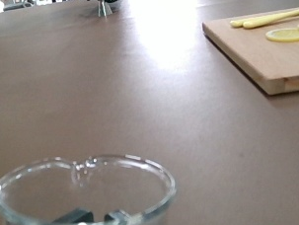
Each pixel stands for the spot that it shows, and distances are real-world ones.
Between the spot at <234, 172> and the spot at <290, 195>, what's the distance?
about 0.041 m
depth of the spot at <1, 158>
about 0.336 m
What's the as-the-crow-flies distance from the spot at <257, 133> to the spot at <1, 158>?
about 0.220 m
Which object has the greater depth, the spot at <277, 45> or the spot at <284, 223>?
the spot at <277, 45>
I want the one farther from the camera, the spot at <183, 172> or the spot at <290, 195>.
the spot at <183, 172>
Give an estimate of the distance between the spot at <183, 172> and the spot at <284, 223>.
about 0.080 m
quick check: the spot at <234, 172> or the spot at <257, 133> closer to cam?
the spot at <234, 172>
